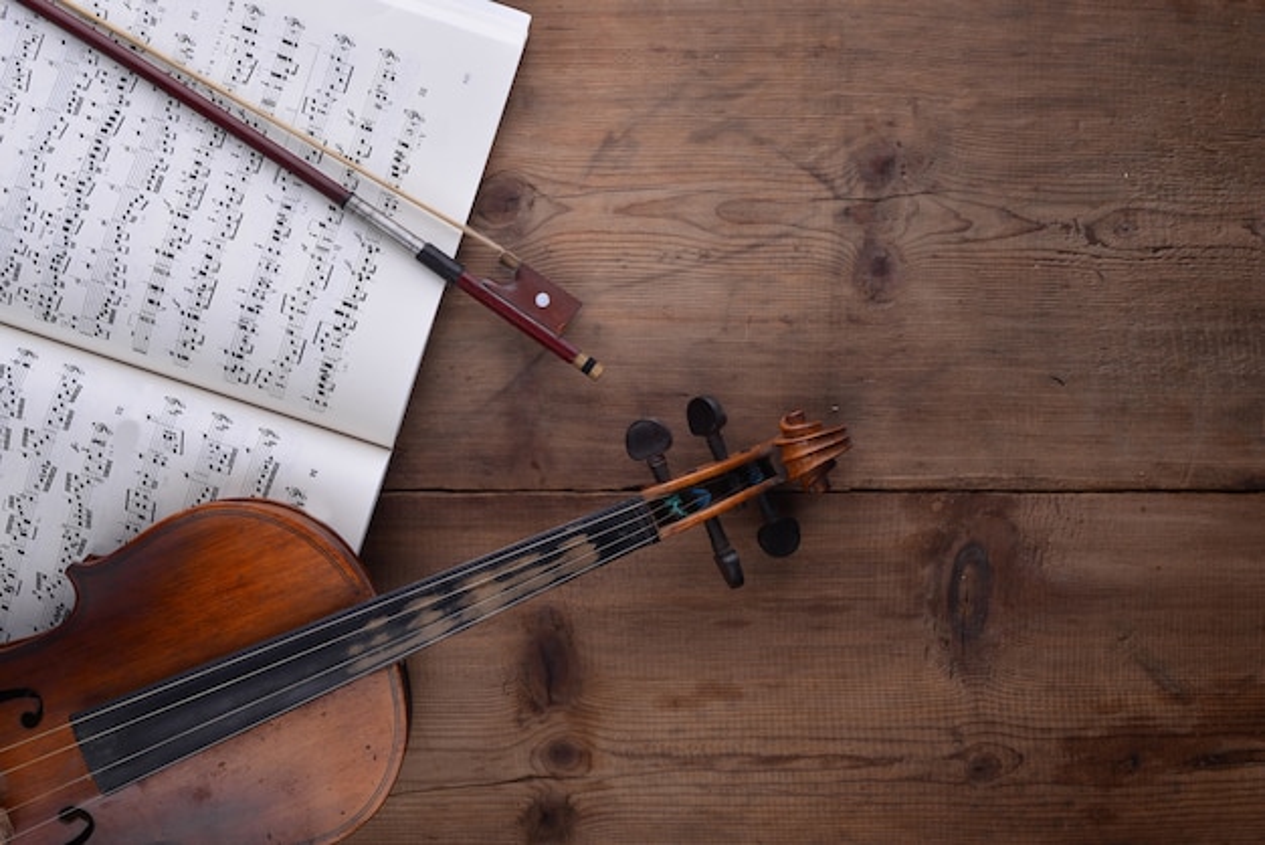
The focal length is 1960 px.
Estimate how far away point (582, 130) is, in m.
0.939
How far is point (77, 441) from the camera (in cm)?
92.0
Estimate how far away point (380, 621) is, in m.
0.853
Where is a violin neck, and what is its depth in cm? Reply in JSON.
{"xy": [342, 647], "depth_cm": 85.0}
